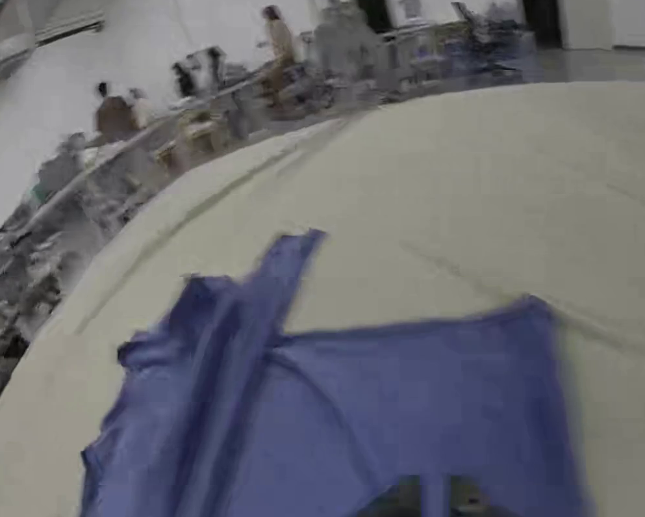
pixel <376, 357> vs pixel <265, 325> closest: Pixel <376, 357>
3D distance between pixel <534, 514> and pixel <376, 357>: 19cm
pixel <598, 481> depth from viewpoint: 15cm
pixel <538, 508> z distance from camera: 16cm
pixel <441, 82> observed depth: 322cm
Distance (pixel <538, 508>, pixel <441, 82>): 370cm
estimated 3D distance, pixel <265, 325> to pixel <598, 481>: 37cm
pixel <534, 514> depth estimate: 16cm
